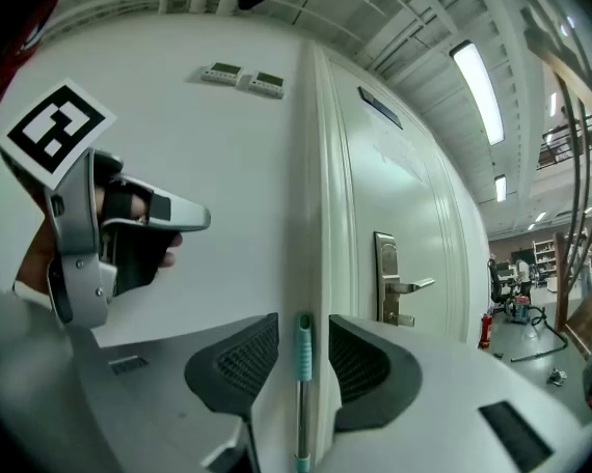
Ranking the spot at (231,168) and the spot at (421,278) by depth, the farther comes out as the spot at (421,278).
Ranking the spot at (235,137) and the spot at (373,231) by depth, the farther comes out as the spot at (373,231).
Ranking the spot at (204,303) and the spot at (333,271) by depth, the farther comes out as the spot at (333,271).
The vector from the spot at (333,271) to the spot at (421,278) has a length of 373mm.
The distance between the camera and the spot at (351,206) comes out to 325mm.
The spot at (204,303) and the spot at (231,168) are 204mm apart.
The estimated distance from the spot at (235,137) to the spot at (373,231) is 347mm.
